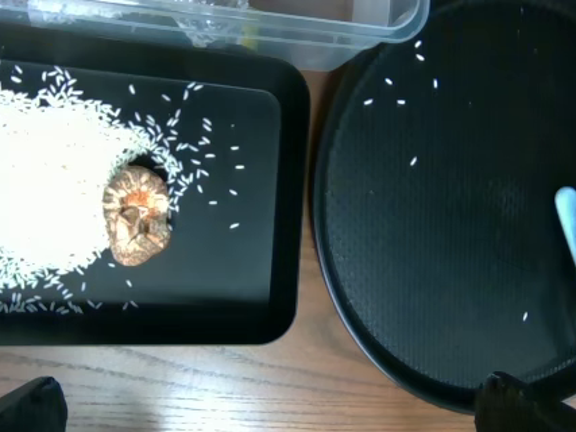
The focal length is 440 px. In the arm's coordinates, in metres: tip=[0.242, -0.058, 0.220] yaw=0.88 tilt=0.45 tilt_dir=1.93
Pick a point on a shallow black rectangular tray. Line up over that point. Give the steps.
Shallow black rectangular tray: at (216, 288)
Spot straight below the gripper: (198, 267)
Gap right in the picture ≈ 0.014 m
Gap up in the picture ≈ -0.016 m
Picture right, in the arm's axes = (cos(yaw), sin(yaw)) = (cos(0.88), sin(0.88)) = (0.637, 0.771)
Picture up, in the arm's axes = (-sin(yaw), cos(yaw)) = (-0.771, 0.637)
Move = gap right * picture right + gap up * picture up = 0.014 * (0.637, 0.771) + (-0.016) * (-0.771, 0.637) = (0.021, 0.001) m
New position = tip + move = (0.242, -0.058) + (0.021, 0.001) = (0.263, -0.057) m
Length of the move = sqrt(0.021^2 + 0.001^2) = 0.021 m
Lined up already (within 0.02 m)? 0.021 >= 0.02, so no
